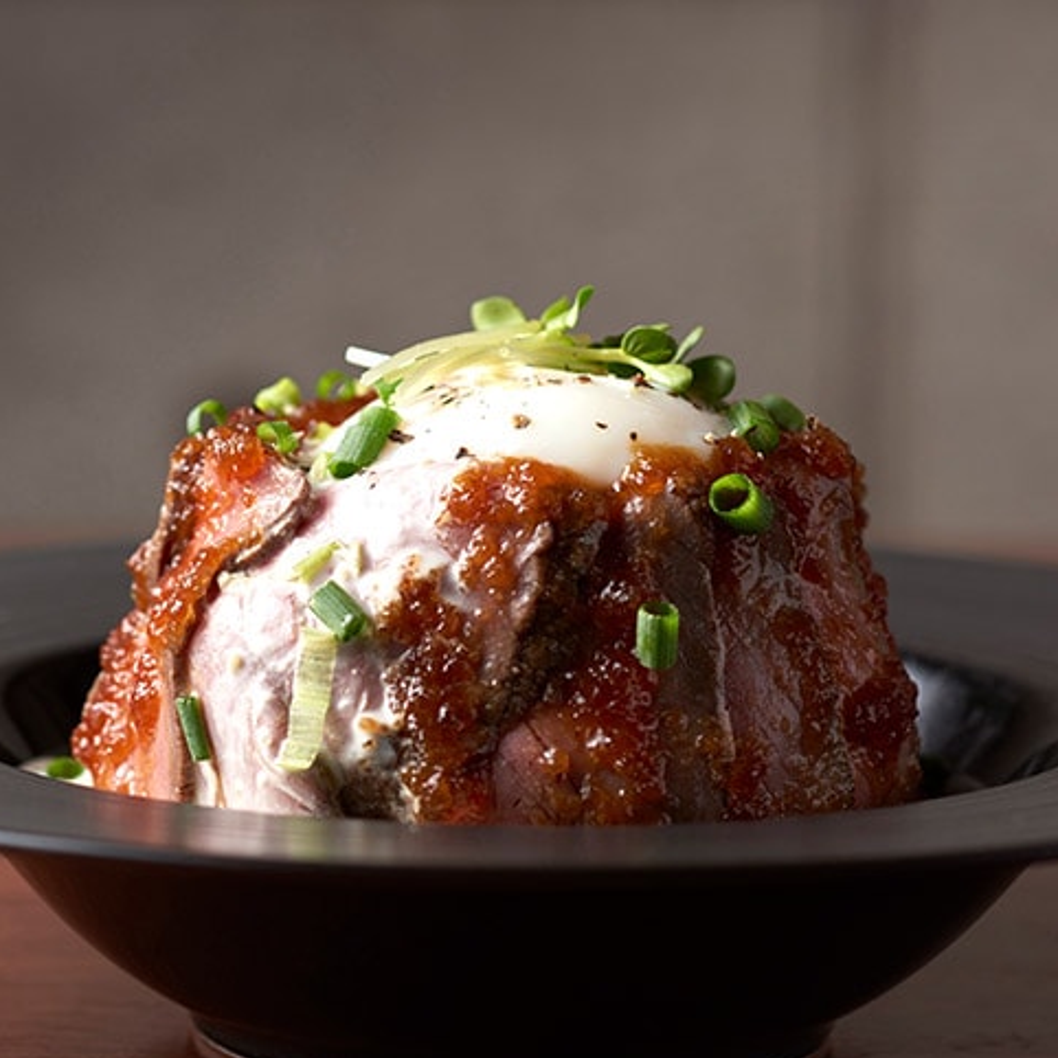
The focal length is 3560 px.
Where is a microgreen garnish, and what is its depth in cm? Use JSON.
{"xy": [530, 347], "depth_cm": 55.3}
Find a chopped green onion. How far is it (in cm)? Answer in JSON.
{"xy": [308, 699], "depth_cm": 51.2}
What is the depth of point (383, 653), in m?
0.514
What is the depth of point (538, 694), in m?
0.515
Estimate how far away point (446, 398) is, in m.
0.542
